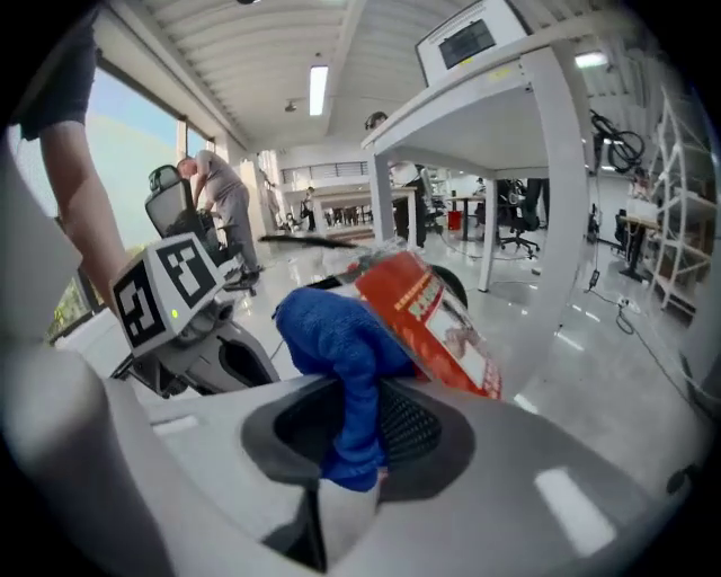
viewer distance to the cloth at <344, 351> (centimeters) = 8.6
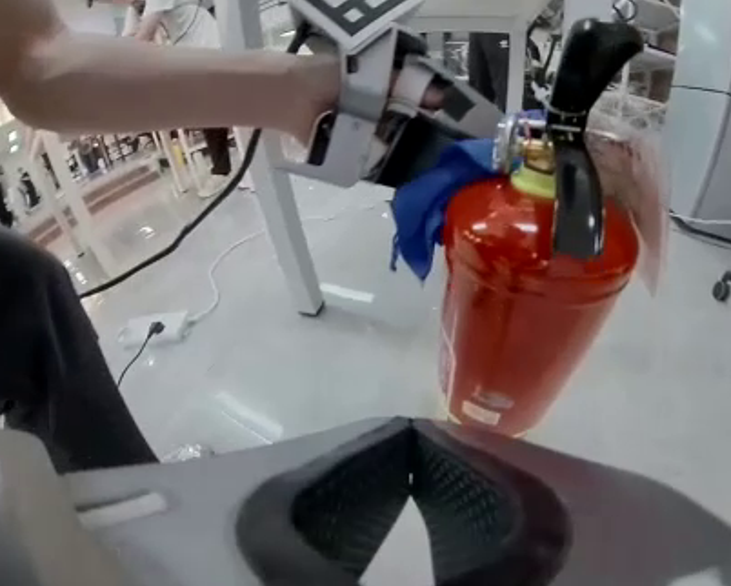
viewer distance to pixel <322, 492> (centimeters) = 6.6
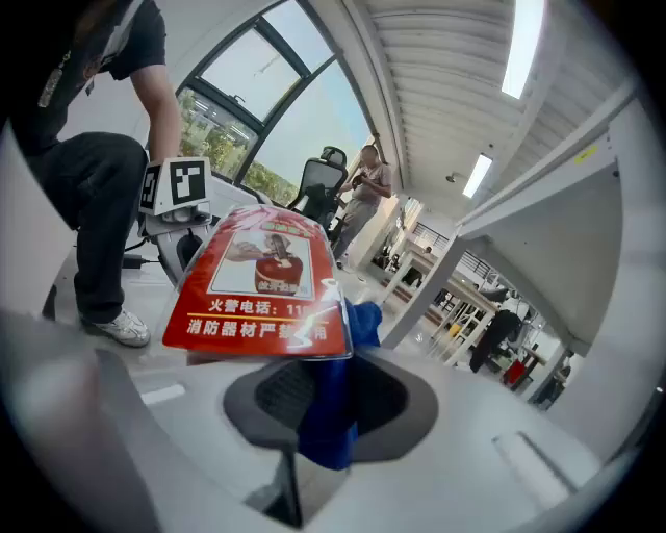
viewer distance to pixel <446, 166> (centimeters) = 246.4
